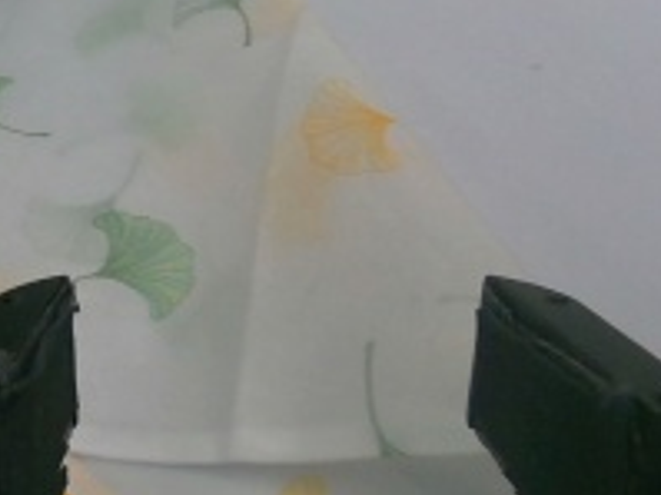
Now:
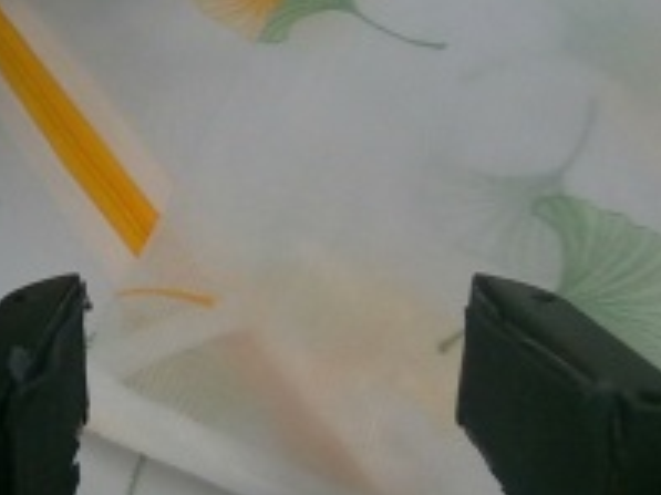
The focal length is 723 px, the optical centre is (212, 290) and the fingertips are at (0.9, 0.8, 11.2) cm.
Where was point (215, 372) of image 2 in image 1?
out of view
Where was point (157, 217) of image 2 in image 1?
out of view
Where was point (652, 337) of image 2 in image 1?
[155, 281]
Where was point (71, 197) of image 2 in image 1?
out of view
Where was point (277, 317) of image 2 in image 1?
out of view
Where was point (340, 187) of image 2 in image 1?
out of view
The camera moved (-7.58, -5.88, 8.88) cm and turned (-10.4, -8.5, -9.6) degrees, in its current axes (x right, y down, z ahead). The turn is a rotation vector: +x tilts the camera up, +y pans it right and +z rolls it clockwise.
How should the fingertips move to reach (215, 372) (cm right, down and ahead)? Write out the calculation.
Match in image 1: out of view, so can't triangulate
Depth by eye ≈ 16.8 cm
Right of the camera = (x - centre x) × depth / focal length = (215 - 212) × 16.8 / 723 = 0.1 cm
Down from the camera = (y - centre y) × depth / focal length = (372 - 290) × 16.8 / 723 = 1.9 cm
Offset = (right, down, depth) - fingertips = (0.1, 1.9, 16.8) - (0.9, 0.8, 11.2) = (-0.8, 1.1, 5.6) cm
Is that point where the fingertips would close? no
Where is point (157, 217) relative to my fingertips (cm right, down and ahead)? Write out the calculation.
Match in image 1: out of view, so can't triangulate
Depth by eye ≈ 19.2 cm
Right of the camera = (x - centre x) × depth / focal length = (157 - 212) × 19.2 / 723 = -1.5 cm
Down from the camera = (y - centre y) × depth / focal length = (217 - 290) × 19.2 / 723 = -1.9 cm
Offset = (right, down, depth) - fingertips = (-1.5, -1.9, 19.2) - (0.9, 0.8, 11.2) = (-2.4, -2.7, 8.0) cm
Is that point where the fingertips would close? no
